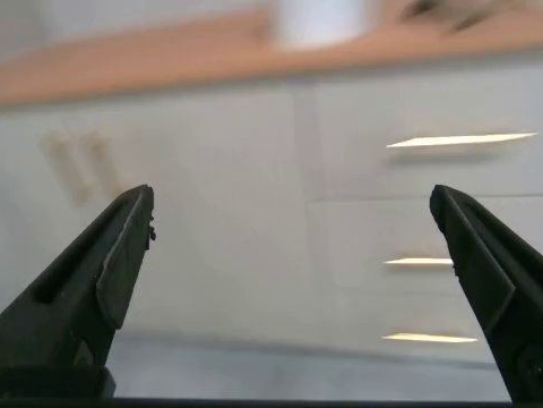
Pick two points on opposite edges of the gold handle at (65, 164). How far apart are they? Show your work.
Real size ≈ 14.5 cm
Edge pixels: (51, 134), (83, 202)
Size in the image = √((83 - 51)² + (202 - 134)²) = 75 px
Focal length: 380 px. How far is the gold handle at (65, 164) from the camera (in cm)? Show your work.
Distance from the camera = focal length × real size / size in the image = 380 × 14.5 / 75 = 73.5 cm
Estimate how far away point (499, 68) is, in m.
0.486
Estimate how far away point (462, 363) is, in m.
0.926
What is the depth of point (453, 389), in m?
0.887
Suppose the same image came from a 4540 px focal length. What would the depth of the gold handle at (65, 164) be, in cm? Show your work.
Distance from the camera = focal length × real size / size in the image = 4540 × 14.5 / 75 = 877.7 cm
